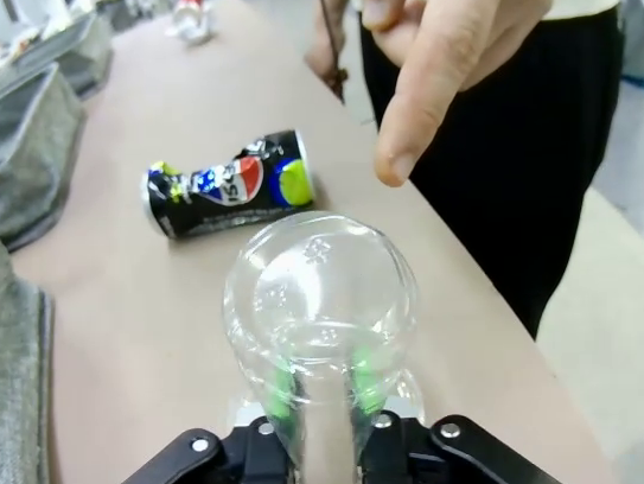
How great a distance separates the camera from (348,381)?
0.325 feet

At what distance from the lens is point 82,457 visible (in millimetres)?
190

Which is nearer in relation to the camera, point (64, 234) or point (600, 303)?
point (64, 234)

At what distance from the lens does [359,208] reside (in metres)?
0.284

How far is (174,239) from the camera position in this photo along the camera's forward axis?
0.980 ft

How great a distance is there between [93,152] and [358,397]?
45.0 centimetres

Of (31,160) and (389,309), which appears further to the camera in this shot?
(31,160)

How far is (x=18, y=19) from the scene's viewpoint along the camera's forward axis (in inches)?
83.51

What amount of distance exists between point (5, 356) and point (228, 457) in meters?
0.192

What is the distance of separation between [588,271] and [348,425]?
138.3 centimetres

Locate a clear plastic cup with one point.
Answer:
(320, 297)

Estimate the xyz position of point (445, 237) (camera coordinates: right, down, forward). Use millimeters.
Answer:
(74, -3, 254)

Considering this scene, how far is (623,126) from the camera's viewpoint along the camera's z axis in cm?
166.4

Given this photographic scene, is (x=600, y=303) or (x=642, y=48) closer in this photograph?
(x=600, y=303)

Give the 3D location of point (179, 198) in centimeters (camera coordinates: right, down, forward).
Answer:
(-9.0, -2.8, 26.7)

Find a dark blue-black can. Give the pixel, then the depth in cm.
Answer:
[229,184], 26.7 cm

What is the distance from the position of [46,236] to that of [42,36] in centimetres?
214.5

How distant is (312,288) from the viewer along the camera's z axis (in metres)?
0.114

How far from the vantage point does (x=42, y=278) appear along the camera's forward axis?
0.988 ft
